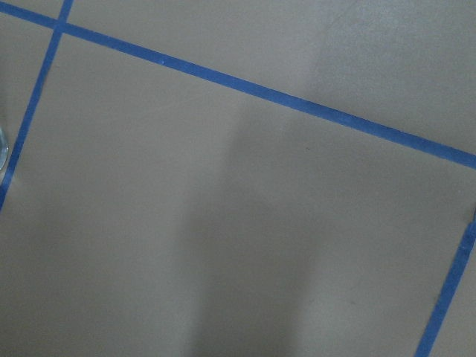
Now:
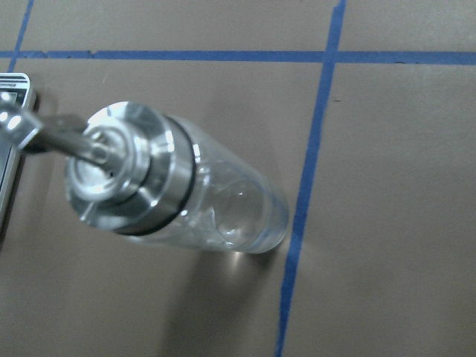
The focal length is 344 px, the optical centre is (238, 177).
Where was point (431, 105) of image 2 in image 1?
[117, 87]
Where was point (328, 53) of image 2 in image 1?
[58, 22]
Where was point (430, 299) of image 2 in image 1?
[84, 228]
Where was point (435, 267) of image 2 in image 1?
[92, 207]
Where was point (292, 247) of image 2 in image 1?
[5, 178]
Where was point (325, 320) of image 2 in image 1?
[18, 234]
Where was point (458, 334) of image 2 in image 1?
[94, 253]
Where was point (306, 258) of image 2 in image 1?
[14, 188]
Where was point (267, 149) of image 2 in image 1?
[1, 96]
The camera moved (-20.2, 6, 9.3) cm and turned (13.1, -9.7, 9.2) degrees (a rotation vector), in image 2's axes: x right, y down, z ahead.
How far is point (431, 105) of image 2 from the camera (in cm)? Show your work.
Same point in image 1: (117, 87)
Lens distortion: small
Corrected for the turn = (117, 87) rotated by (-13.1, 9.7, -9.2) degrees = (176, 184)
Disparity in x = 176 - 431 = -255 px
Pixels from centre = 176 - 238 = -62 px
Depth = (focal length × move right - pixels from centre × move ahead) / disparity = (344 × (-20.2) - (-62) × 9.3) / (-255) = (-6948.8 - (-576.6)) / (-255) = -6372.2 / (-255) = 25.0 cm
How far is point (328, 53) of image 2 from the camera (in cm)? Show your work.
Same point in image 1: (58, 22)
Lens distortion: small
Corrected for the turn = (58, 22) rotated by (-13.1, 9.7, -9.2) degrees = (122, 138)
Disparity in x = 122 - 328 = -206 px
Pixels from centre = 122 - 238 = -116 px
Depth = (focal length × move right - pixels from centre × move ahead) / disparity = (344 × (-20.2) - (-116) × 9.3) / (-206) = (-6948.8 - (-1078.8)) / (-206) = -5870 / (-206) = 28.5 cm
